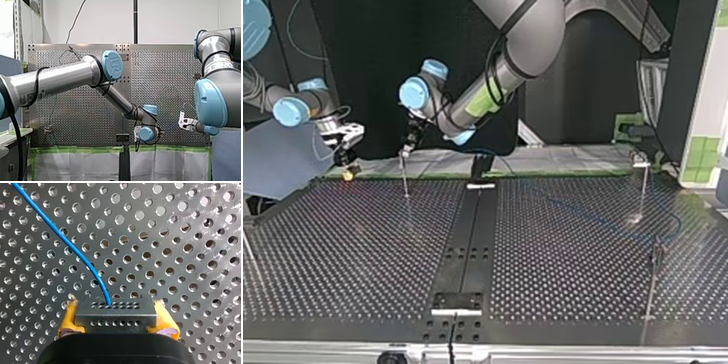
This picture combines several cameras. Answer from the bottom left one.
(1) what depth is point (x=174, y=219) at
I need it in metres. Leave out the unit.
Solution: 0.222
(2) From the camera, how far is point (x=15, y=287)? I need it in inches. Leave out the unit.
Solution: 10.1
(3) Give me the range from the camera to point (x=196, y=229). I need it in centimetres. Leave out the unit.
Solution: 21.9
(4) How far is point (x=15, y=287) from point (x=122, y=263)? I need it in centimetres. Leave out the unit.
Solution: 12.8
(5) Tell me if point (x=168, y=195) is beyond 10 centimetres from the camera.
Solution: yes
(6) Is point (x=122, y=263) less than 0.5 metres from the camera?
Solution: yes
